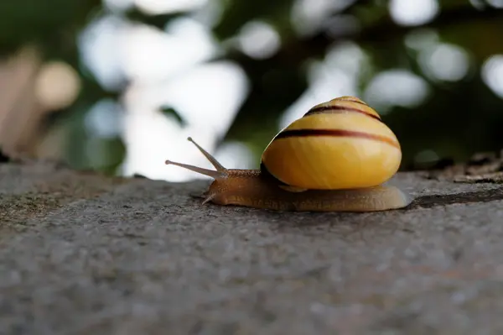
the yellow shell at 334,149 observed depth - 12.6 cm
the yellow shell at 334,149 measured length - 2.1 cm
